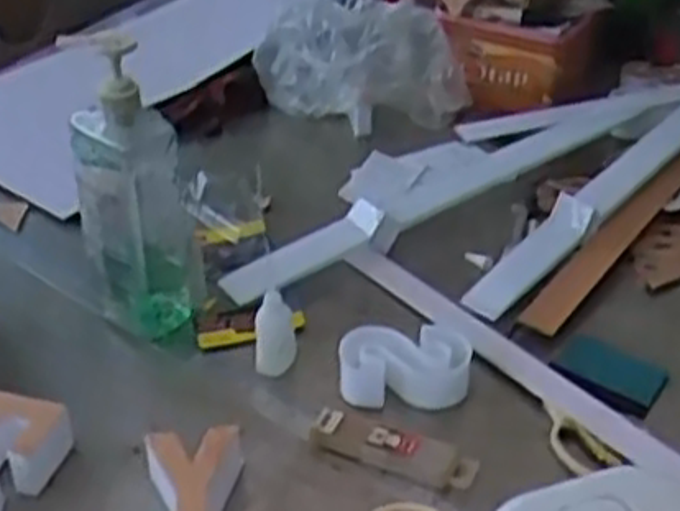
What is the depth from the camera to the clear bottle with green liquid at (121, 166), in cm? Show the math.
Edges: (98, 31), (161, 340)
Real size parallel to the image plane ≈ 28.0 cm
Size in the image = √((161 - 98)² + (340 - 31)²) = 315 px
Focal length ≈ 1080 px
Distance from the camera = focal length × real size / size in the image = 1080 × 28.0 / 315 = 96.0 cm
